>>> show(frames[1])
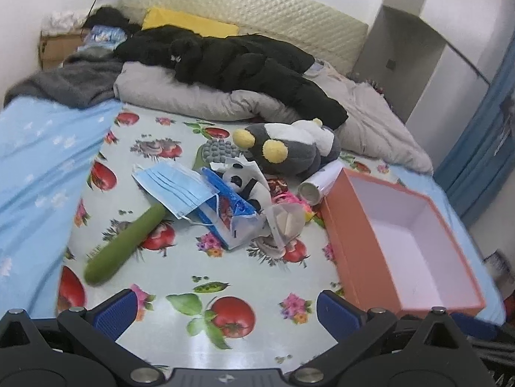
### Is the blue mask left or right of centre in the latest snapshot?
left

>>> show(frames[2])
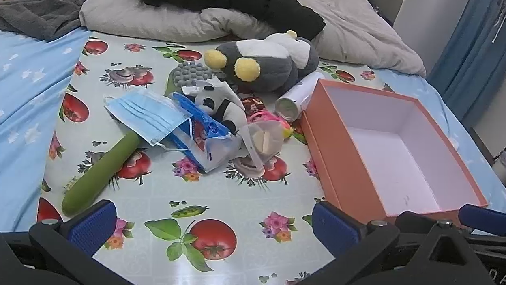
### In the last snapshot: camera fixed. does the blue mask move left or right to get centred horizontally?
right

